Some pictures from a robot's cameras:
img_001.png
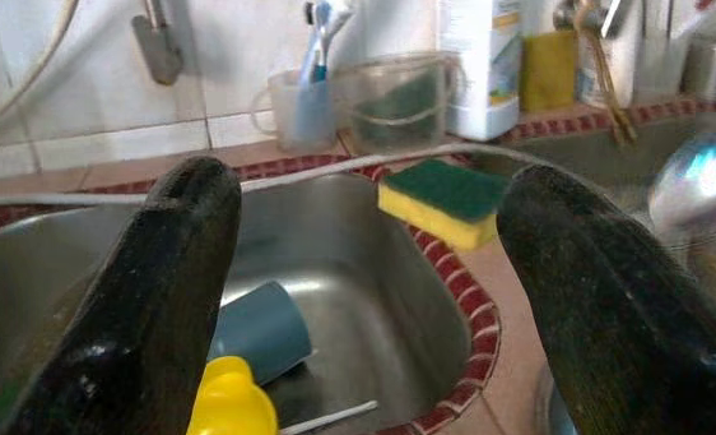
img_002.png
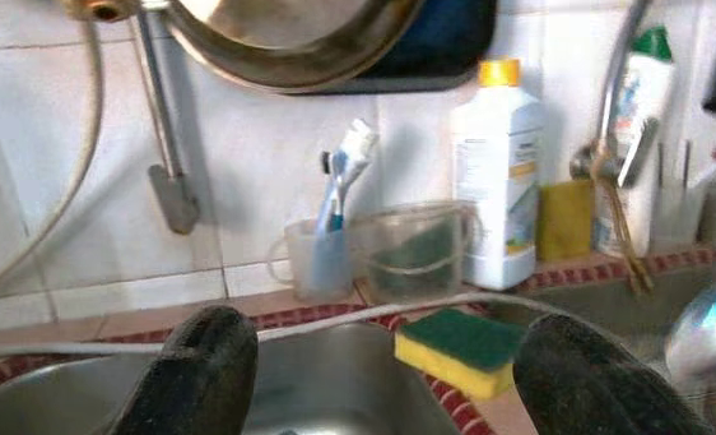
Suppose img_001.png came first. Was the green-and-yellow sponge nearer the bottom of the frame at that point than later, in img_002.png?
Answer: no
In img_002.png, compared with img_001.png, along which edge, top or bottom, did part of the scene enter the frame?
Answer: top
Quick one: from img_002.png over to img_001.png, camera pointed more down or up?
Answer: down
